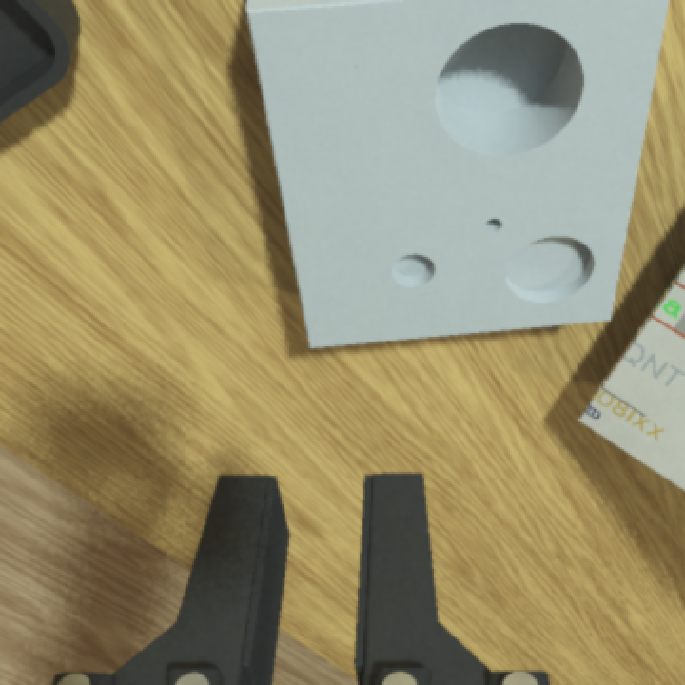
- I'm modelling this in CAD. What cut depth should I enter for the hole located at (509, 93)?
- Approximately 21mm
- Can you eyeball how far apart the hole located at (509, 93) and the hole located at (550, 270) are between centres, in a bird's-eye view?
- Approximately 64mm
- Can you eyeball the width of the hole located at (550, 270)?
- Approximately 27mm
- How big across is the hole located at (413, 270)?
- Approximately 13mm
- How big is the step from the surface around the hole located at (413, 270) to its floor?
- Approximately 5mm
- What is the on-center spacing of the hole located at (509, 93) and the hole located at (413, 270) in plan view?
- Approximately 63mm
